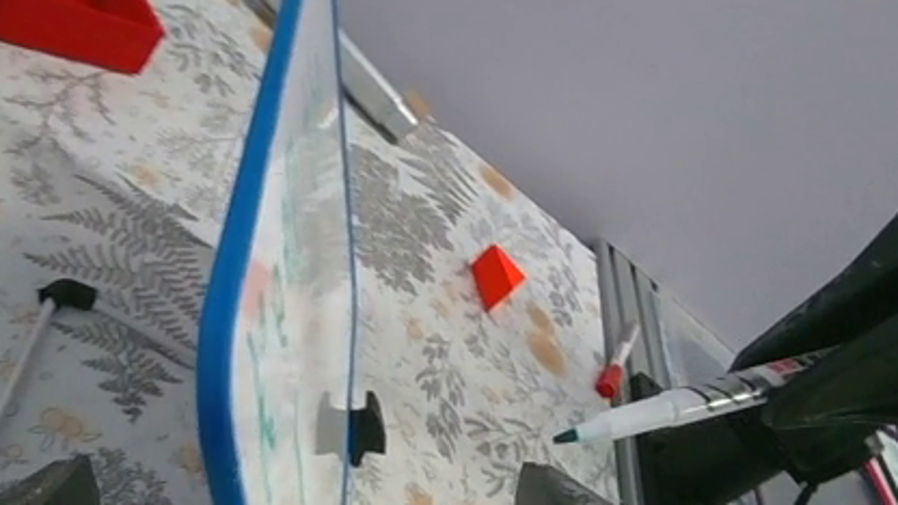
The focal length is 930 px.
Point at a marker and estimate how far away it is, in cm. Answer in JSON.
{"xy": [681, 406], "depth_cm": 25.1}
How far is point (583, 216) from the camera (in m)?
0.884
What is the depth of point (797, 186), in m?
0.830
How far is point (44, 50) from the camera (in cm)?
49.9
